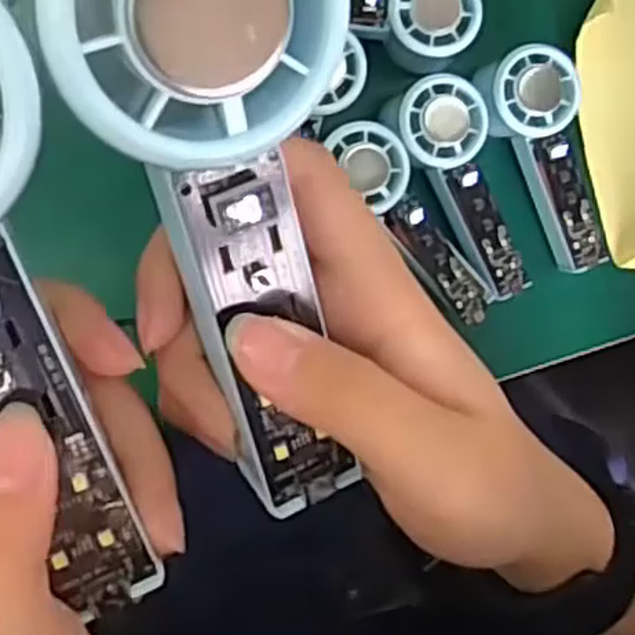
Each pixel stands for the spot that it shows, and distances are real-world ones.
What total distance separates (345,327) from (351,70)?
0.353 m

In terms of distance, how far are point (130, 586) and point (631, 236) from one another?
1.639 ft

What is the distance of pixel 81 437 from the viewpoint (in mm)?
189

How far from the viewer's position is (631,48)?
0.576 m

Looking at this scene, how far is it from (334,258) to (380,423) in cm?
4.1

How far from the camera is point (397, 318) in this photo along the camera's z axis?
8.10 inches

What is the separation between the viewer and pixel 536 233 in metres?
0.609

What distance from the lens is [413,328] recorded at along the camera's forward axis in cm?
20.7

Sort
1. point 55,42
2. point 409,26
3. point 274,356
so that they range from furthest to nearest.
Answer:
point 409,26 > point 274,356 > point 55,42

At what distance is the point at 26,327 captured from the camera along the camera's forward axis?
6.88 inches

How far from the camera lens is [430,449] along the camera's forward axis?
0.638 ft

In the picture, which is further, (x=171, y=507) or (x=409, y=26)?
(x=409, y=26)

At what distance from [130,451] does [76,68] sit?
0.101 metres

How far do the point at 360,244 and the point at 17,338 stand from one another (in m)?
0.081

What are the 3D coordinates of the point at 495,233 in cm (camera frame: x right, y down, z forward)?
(11.5, -5.6, 56.4)

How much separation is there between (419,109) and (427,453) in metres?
0.371

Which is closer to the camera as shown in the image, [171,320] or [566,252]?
[171,320]

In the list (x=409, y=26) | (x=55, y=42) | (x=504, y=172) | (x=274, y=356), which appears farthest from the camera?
(x=504, y=172)

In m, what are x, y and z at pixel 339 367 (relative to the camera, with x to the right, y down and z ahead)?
(0.005, 0.010, 0.190)

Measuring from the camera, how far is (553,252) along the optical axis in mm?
596

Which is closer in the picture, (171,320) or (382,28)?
(171,320)

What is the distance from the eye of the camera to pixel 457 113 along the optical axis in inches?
20.89

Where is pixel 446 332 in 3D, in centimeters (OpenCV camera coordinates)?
(3.3, 0.3, 22.5)
